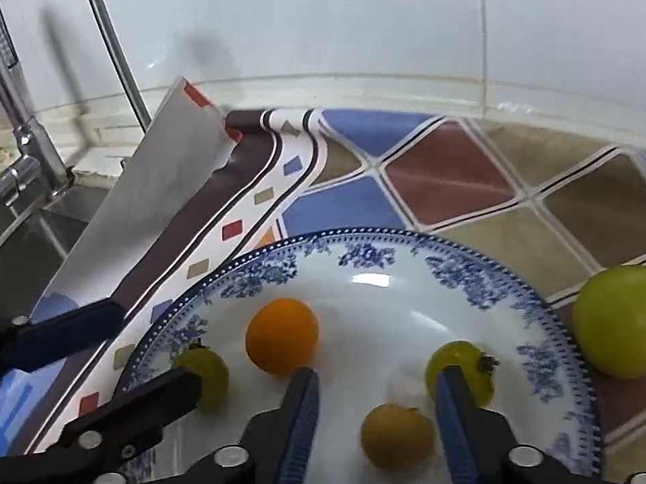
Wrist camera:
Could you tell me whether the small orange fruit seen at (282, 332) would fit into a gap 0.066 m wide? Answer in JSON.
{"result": true}
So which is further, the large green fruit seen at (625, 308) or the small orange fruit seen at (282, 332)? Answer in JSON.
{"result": "small orange fruit"}
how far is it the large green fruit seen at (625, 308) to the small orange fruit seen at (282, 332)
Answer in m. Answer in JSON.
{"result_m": 0.140}
